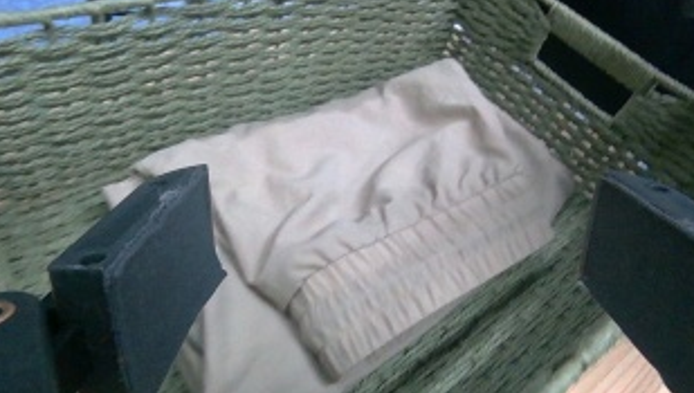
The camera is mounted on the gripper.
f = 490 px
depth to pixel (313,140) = 33cm
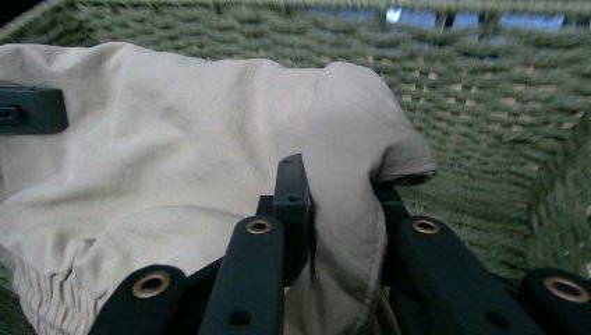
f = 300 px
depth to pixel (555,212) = 15cm
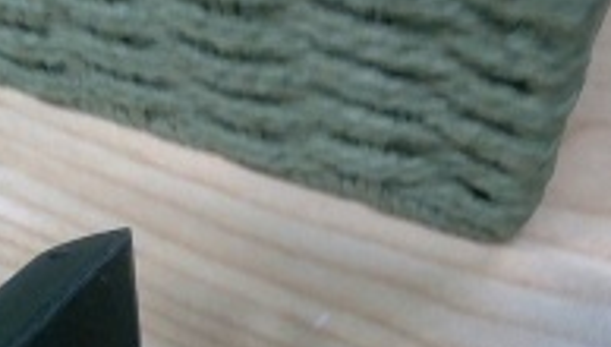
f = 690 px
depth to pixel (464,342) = 12cm
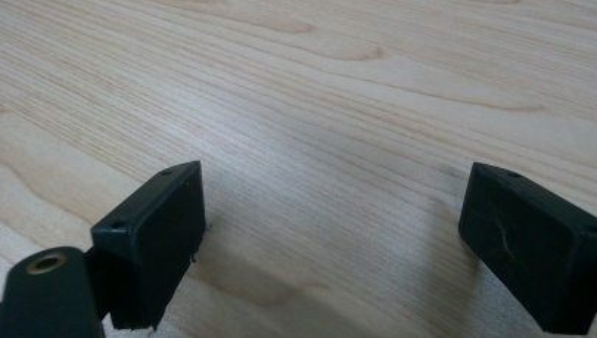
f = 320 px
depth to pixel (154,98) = 13cm
